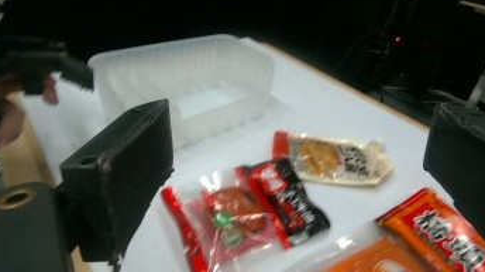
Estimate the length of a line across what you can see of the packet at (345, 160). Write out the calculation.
Actual span ≈ 16.1 cm
Edge pixels: (273, 154), (393, 165)
Span in the image = √((393 − 273)² + (165 − 154)²) = 121 px
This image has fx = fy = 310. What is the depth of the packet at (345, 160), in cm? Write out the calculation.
Depth = focal length × actual span ÷ span in the image = 310 × 16.1 ÷ 121 = 41.2 cm
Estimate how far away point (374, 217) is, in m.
0.35
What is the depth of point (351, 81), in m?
1.78
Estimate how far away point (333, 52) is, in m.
1.71
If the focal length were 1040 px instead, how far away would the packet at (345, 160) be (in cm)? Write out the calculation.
Depth = focal length × actual span ÷ span in the image = 1040 × 16.1 ÷ 121 = 138.4 cm
